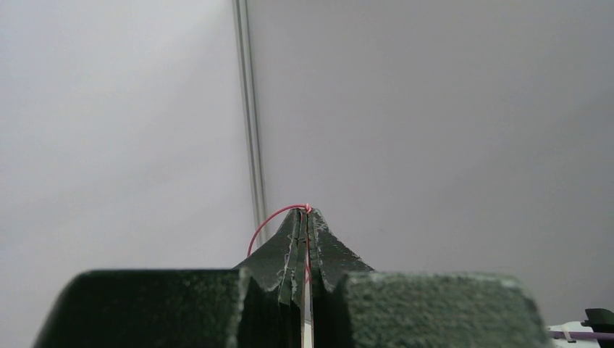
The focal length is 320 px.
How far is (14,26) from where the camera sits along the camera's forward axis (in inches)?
16.55

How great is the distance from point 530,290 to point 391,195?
35.1cm

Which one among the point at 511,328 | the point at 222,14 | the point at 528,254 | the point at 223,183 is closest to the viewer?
the point at 511,328

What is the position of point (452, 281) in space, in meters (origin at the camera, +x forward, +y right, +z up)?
(0.033, 0.015, -0.011)

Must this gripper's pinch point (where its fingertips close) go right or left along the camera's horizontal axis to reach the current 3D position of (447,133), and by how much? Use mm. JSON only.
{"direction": "right", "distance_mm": 283}

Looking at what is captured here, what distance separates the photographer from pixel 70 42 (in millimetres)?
477

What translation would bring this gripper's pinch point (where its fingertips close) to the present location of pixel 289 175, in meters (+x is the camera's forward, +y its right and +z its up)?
(0.718, -0.056, 0.029)

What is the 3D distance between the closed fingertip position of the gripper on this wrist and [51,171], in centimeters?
52.1

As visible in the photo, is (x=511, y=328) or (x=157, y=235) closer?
(x=511, y=328)

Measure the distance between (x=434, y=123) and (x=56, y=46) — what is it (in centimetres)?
66.4

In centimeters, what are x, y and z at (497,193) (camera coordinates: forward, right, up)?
(63.1, 37.9, -2.8)

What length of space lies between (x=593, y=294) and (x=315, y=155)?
644mm

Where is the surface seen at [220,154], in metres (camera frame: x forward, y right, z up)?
(0.794, -0.227, 0.063)

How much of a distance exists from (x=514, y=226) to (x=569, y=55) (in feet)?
1.07

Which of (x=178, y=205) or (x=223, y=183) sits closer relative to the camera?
(x=178, y=205)

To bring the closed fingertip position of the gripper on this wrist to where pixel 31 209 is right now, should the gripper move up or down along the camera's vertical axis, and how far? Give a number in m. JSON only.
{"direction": "down", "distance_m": 0.027}

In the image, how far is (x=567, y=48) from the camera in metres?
0.51

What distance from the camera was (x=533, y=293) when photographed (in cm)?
66.1

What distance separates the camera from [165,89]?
0.63 meters

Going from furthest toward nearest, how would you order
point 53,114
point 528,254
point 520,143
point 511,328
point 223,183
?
point 223,183 > point 528,254 > point 520,143 > point 53,114 > point 511,328

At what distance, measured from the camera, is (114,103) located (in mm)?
547

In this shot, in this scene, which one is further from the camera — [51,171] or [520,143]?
[520,143]

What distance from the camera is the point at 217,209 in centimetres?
81.5

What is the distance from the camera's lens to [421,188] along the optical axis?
703mm

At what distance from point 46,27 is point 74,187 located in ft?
0.79

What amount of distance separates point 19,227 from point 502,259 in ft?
2.87

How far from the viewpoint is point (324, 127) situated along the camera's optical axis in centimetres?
76.8
